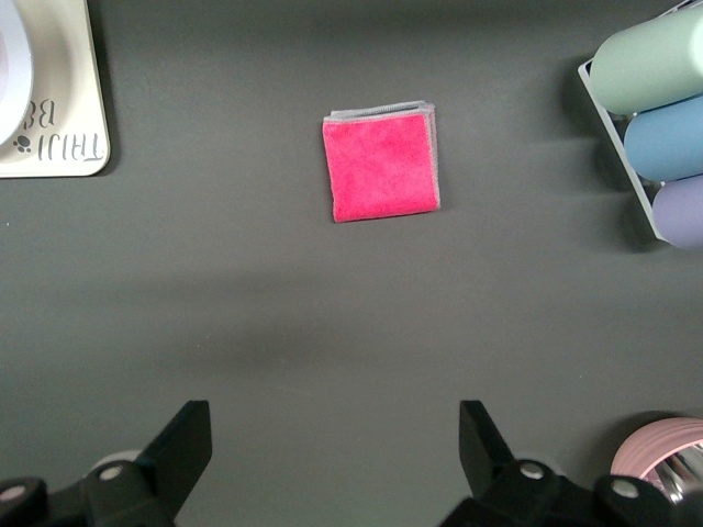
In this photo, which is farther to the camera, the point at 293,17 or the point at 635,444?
the point at 635,444

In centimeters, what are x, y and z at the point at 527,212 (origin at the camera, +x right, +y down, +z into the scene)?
(20.0, -6.1, 49.1)

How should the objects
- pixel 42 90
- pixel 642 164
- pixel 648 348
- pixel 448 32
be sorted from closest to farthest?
pixel 642 164 → pixel 448 32 → pixel 42 90 → pixel 648 348

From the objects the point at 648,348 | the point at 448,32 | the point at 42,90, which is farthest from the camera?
the point at 648,348

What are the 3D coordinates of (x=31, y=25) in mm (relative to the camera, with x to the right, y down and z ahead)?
(-355, -263, 464)

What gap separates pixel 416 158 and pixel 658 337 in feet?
1.227

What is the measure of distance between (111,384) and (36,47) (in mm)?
415

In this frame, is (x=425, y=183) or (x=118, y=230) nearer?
(x=425, y=183)

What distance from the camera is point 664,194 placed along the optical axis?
0.421 m

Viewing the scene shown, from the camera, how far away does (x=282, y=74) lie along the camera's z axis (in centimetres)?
46.5

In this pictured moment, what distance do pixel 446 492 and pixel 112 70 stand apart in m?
0.675

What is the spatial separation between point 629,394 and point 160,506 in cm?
60.9

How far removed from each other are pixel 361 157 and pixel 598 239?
0.960ft

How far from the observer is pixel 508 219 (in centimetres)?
49.3

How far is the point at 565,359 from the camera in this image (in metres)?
0.532

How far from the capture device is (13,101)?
0.481m

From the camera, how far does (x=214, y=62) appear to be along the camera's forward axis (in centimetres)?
46.5

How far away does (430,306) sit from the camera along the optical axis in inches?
20.56

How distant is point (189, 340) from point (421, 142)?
1.238ft

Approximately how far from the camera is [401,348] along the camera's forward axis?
1.762 feet

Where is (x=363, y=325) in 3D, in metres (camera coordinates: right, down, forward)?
(0.010, 0.075, 0.532)

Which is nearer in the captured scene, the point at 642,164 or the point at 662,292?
the point at 642,164

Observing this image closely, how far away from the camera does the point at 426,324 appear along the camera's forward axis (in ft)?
1.732
